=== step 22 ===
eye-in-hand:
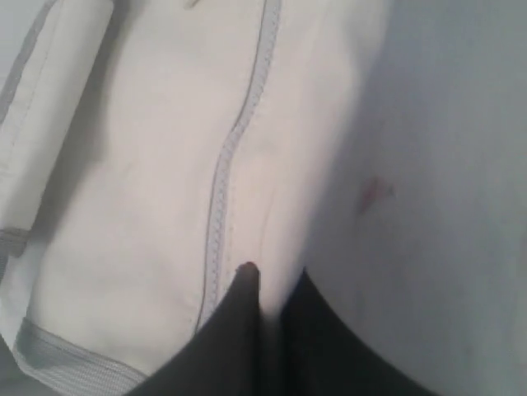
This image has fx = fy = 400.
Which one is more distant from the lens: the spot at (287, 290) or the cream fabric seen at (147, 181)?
cream fabric seen at (147, 181)
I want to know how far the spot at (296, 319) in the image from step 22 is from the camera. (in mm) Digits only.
85
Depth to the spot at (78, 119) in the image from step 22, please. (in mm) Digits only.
209
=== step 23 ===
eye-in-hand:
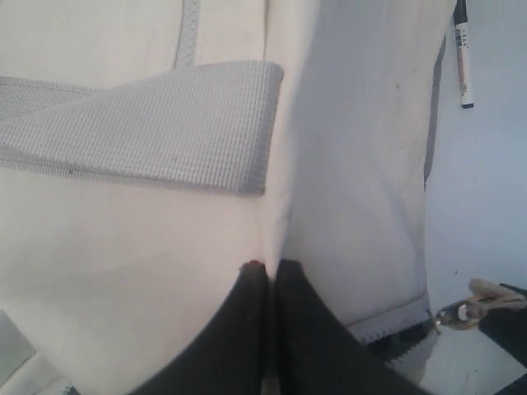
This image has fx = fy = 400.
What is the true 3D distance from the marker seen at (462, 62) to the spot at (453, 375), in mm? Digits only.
387
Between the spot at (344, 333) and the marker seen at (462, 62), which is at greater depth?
marker seen at (462, 62)
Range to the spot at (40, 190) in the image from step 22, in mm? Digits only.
194
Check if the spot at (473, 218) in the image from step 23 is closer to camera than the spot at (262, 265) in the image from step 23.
Nope
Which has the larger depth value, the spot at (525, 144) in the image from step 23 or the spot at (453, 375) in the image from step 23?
spot at (525, 144) in the image from step 23
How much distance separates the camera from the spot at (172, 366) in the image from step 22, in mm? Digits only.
68
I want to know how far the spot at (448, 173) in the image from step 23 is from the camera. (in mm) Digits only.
491
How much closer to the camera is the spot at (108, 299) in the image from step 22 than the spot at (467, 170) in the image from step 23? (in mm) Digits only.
335
